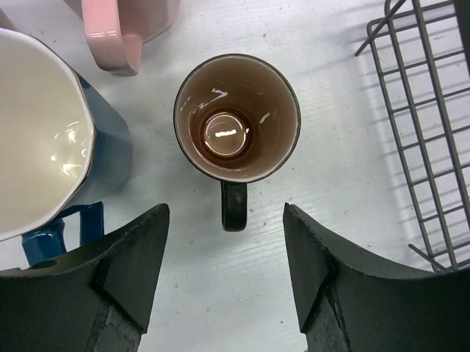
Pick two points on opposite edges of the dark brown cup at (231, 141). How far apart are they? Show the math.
Physical size: about 6.4 cm
Endpoints: (192, 162), (298, 106)
Size in the image = sqrt((298 - 192)^2 + (162 - 106)^2) = 120 px
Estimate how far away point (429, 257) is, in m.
0.23
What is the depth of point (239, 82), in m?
0.17
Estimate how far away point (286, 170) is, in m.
0.23
